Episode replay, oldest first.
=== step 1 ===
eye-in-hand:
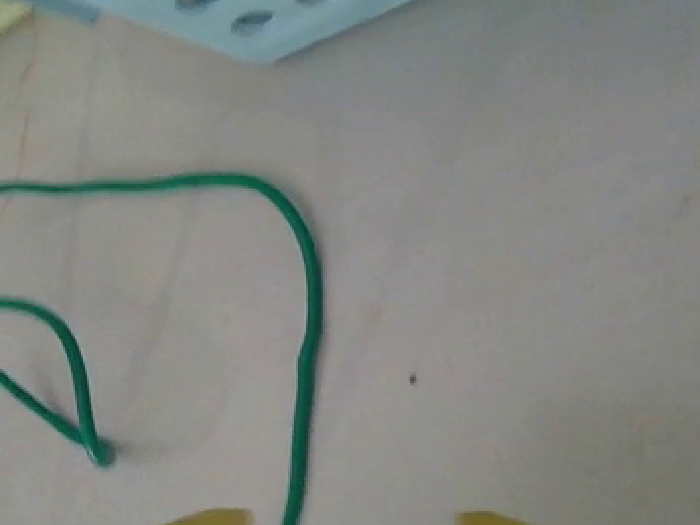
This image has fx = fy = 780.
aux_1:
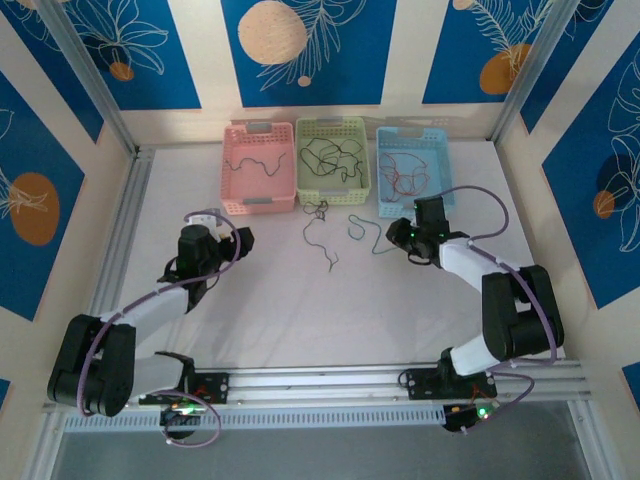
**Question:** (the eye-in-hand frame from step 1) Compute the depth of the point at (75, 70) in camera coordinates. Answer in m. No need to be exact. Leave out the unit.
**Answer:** 0.20

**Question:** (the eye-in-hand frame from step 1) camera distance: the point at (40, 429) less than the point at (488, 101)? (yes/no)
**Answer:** No

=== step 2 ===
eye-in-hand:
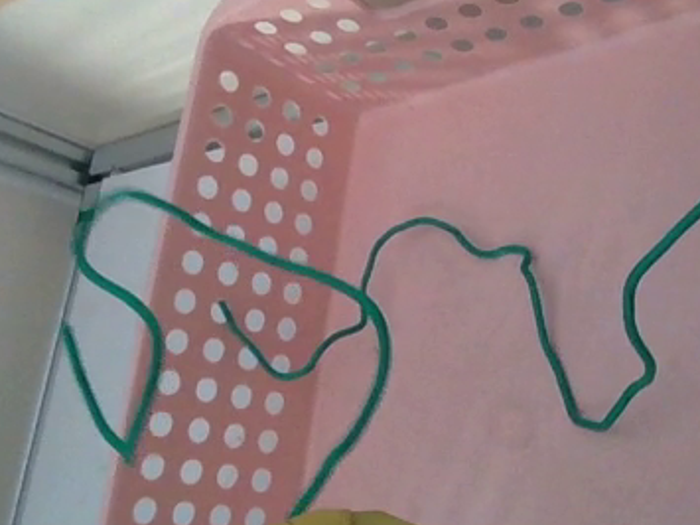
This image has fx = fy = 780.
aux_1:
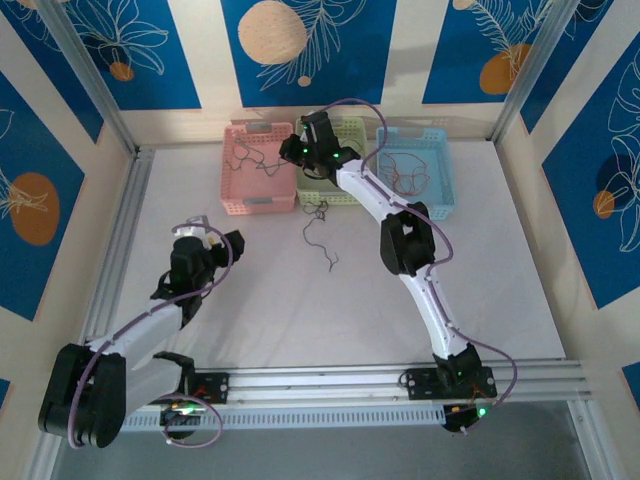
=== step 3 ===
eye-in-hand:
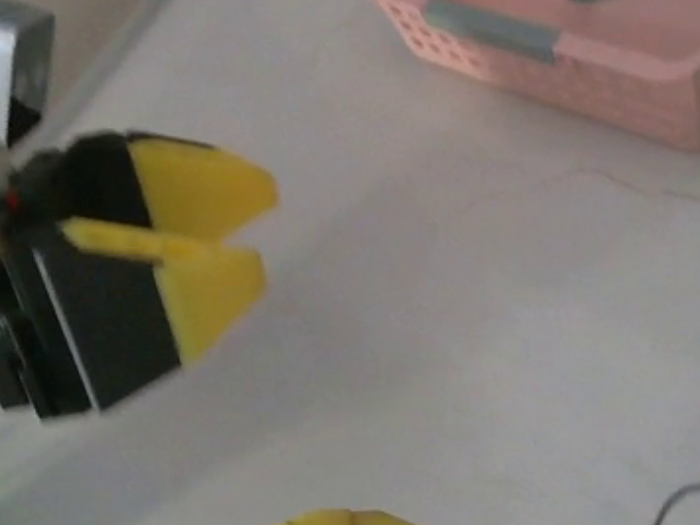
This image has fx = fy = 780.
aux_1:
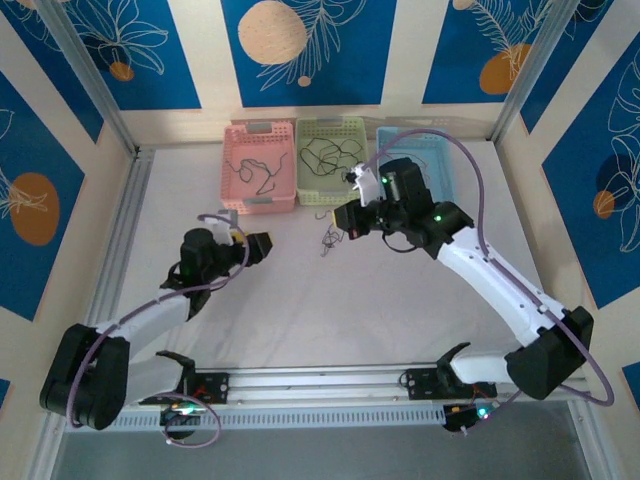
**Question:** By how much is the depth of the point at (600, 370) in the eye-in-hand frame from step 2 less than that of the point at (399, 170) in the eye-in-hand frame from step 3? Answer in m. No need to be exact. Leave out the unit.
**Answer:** 0.23

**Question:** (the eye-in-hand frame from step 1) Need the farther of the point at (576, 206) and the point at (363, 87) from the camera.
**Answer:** point at (363, 87)

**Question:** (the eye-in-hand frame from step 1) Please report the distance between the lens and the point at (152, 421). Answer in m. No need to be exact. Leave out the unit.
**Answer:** 0.18

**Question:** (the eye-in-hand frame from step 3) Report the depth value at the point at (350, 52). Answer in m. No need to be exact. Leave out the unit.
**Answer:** 0.53

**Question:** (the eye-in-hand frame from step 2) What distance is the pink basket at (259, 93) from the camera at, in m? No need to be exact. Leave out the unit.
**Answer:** 0.31

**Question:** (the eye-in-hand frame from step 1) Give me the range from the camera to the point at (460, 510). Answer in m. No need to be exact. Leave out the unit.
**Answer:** 0.14

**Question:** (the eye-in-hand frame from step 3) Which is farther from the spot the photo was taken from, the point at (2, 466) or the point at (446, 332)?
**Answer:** point at (2, 466)

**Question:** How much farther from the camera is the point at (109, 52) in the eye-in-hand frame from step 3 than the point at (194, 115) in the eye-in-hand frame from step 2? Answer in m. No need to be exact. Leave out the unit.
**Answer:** 0.38

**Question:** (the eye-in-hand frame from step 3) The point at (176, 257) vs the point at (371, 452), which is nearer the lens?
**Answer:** point at (176, 257)

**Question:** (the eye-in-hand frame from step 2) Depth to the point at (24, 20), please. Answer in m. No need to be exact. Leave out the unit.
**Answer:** 0.41

